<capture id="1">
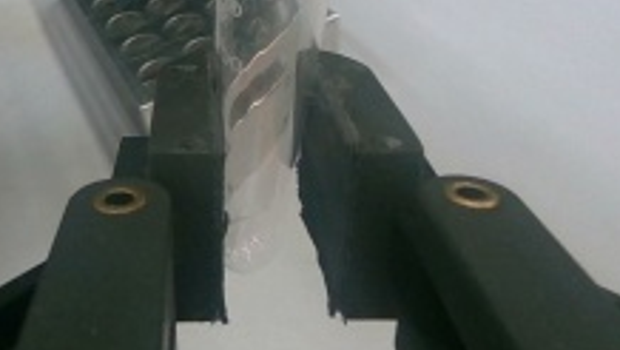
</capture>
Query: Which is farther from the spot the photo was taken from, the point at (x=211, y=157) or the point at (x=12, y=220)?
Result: the point at (x=12, y=220)
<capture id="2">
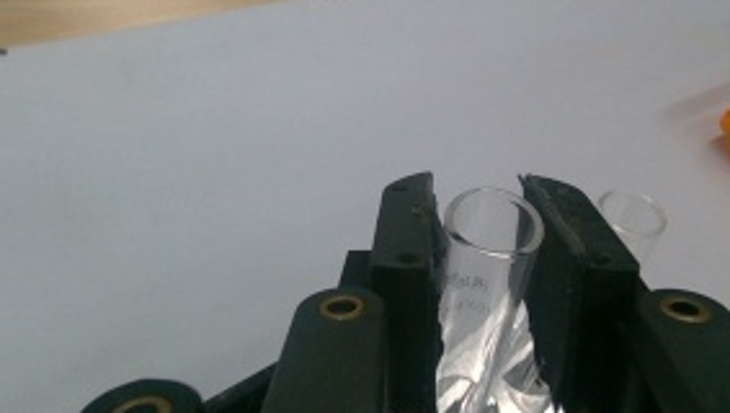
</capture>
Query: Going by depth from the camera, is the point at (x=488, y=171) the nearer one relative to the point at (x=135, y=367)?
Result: no
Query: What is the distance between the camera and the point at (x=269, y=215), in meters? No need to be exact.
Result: 0.26 m
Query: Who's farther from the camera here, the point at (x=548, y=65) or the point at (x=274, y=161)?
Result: the point at (x=548, y=65)
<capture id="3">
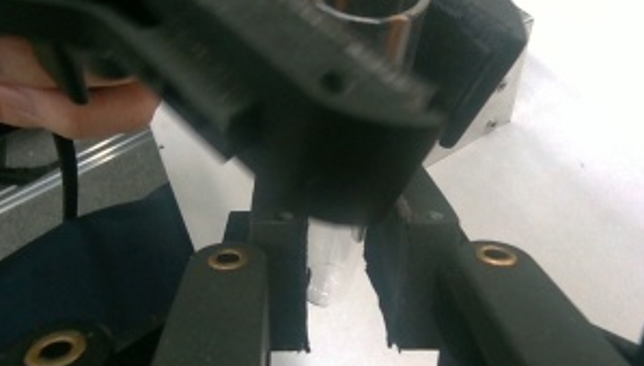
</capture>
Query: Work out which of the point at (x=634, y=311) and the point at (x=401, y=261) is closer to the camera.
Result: the point at (x=401, y=261)
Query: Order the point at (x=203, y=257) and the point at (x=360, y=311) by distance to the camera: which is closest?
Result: the point at (x=203, y=257)
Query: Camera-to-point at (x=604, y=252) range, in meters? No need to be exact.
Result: 0.23 m
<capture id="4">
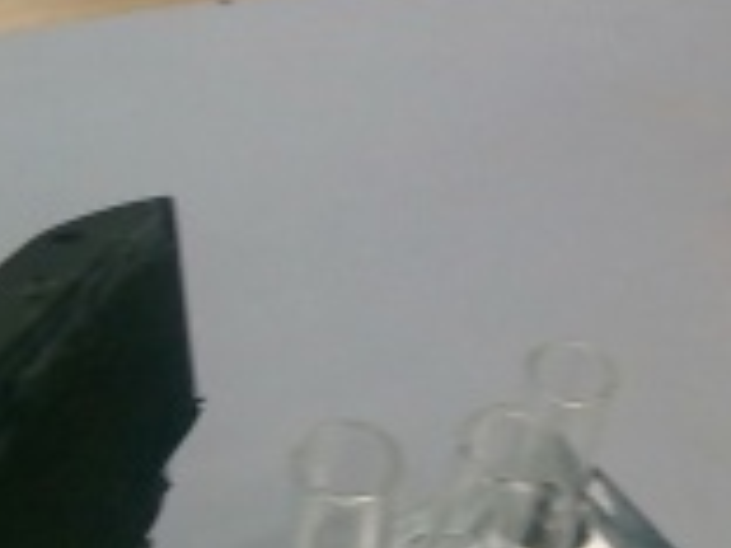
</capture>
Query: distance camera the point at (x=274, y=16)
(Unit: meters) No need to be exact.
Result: 0.46 m
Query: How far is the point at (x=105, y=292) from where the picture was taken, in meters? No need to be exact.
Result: 0.08 m
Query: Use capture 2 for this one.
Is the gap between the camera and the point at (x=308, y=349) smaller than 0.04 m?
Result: no
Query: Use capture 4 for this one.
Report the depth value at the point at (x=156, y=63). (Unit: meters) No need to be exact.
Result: 0.42 m
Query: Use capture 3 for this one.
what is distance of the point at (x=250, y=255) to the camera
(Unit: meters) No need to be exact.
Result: 0.07 m
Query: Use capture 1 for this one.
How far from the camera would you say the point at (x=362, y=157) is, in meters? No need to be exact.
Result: 0.08 m
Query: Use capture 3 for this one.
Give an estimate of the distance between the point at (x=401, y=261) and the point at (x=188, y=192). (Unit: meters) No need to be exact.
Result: 0.24 m
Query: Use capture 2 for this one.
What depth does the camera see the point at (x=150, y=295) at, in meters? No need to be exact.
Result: 0.22 m
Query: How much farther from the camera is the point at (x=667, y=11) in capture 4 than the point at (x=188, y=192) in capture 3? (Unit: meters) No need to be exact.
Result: 0.23 m
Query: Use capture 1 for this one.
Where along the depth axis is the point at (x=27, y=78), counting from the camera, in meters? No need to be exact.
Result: 0.39 m
